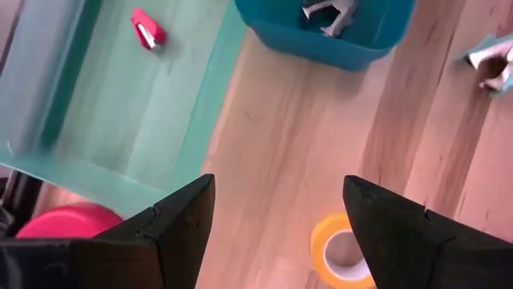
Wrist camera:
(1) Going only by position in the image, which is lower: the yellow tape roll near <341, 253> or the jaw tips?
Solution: The yellow tape roll near <341, 253>.
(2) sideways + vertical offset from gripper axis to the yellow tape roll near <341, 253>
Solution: Right by 66 mm, then down by 118 mm.
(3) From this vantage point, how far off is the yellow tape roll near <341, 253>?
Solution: ~237 mm.
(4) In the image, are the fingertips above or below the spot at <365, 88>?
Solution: Below.
